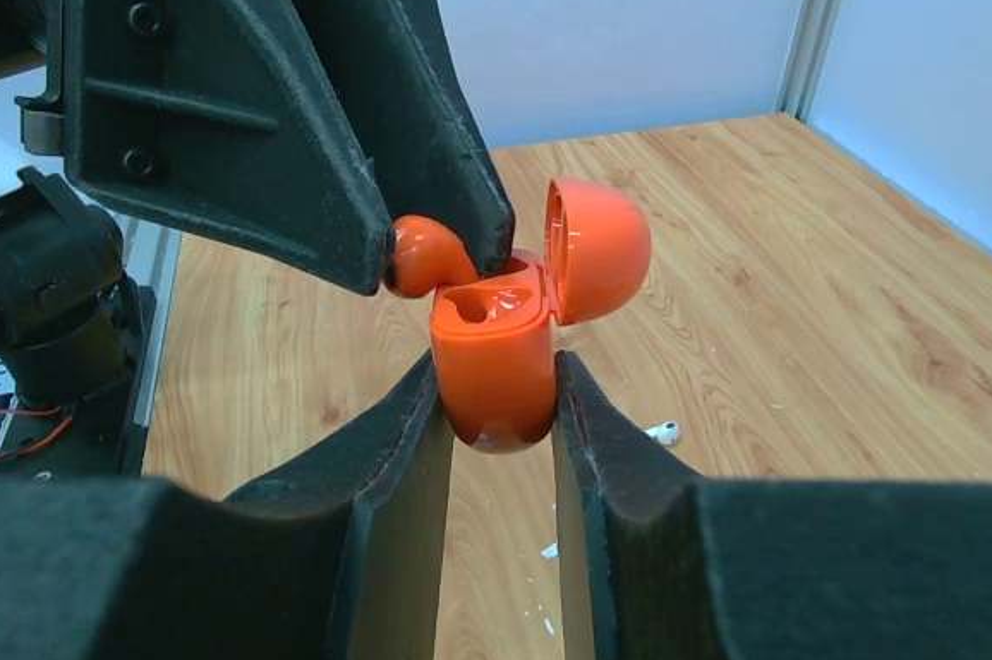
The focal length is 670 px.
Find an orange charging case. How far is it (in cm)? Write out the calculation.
Pixel: (491, 330)
Endpoints: (431, 341), (638, 287)
Apparent size = √((638 − 431)² + (341 − 287)²) = 214 px
True size ≈ 3.6 cm
Distance from the camera = focal length × true size ÷ apparent size = 670 × 3.6 ÷ 214 = 11.3 cm
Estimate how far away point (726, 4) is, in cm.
77.3
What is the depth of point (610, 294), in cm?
10.9
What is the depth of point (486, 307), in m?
0.117
